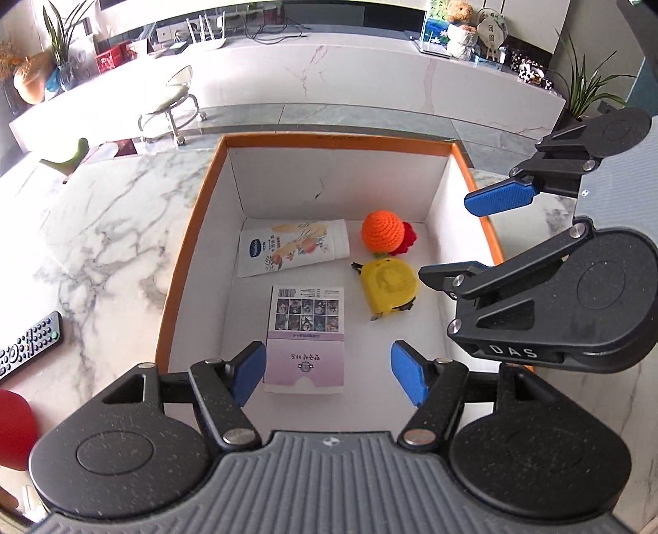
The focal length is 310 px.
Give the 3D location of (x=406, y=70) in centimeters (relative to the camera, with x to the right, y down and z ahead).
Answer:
(33.1, -90.0, 110.3)

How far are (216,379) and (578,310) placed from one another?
0.112m

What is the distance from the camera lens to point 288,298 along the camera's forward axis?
26.3 centimetres

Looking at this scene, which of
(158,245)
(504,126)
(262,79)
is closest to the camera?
(158,245)

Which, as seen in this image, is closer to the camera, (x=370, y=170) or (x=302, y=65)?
(x=370, y=170)

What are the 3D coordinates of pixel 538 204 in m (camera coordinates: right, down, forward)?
(0.327, -0.110, 0.393)

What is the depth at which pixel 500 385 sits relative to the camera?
3.06 inches

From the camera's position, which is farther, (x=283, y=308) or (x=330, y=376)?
(x=283, y=308)

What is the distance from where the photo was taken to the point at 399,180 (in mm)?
290

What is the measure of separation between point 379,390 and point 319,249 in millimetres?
141

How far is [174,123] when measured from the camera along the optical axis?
3.416 feet

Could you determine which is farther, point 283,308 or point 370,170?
point 370,170

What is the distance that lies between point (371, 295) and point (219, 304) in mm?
136

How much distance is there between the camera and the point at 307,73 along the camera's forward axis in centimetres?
114.5

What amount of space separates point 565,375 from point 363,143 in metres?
0.325

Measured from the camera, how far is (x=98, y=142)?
3.897 feet

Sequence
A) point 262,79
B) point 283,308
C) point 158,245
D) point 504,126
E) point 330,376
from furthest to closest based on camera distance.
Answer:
point 504,126, point 262,79, point 158,245, point 283,308, point 330,376

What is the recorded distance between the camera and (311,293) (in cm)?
26.7

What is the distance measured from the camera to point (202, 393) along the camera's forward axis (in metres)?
0.077

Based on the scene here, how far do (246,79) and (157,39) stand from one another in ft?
2.147

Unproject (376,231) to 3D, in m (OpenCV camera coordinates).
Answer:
(0.043, -0.041, 0.286)

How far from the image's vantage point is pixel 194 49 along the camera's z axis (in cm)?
103.2

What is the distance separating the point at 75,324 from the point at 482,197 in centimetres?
41.6
